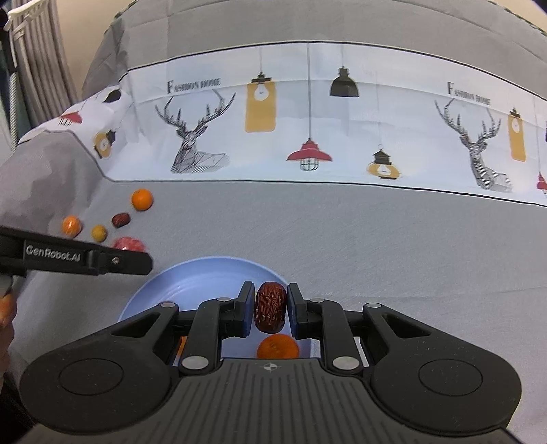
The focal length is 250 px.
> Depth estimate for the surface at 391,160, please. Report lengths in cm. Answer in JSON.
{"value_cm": 42.6}
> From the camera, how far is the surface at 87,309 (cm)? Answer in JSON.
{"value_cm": 25.8}
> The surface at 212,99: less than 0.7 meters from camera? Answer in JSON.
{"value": true}
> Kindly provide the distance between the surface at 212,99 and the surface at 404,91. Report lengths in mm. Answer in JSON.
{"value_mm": 398}
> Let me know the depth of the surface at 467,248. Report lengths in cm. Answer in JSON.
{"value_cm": 28.4}
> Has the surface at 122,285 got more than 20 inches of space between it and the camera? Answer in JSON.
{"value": false}
